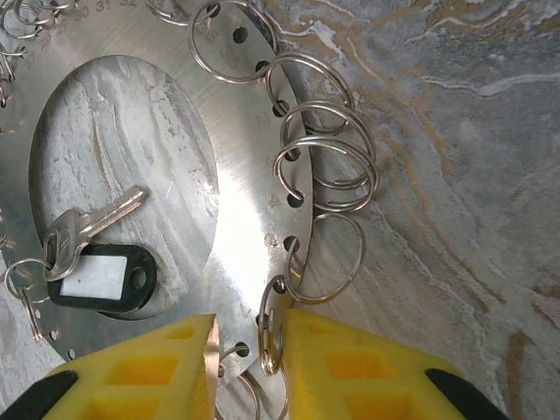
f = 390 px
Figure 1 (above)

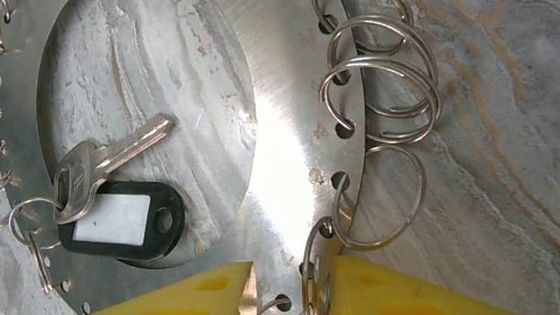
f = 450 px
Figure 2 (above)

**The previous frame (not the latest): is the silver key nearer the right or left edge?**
left

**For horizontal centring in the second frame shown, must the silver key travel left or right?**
right

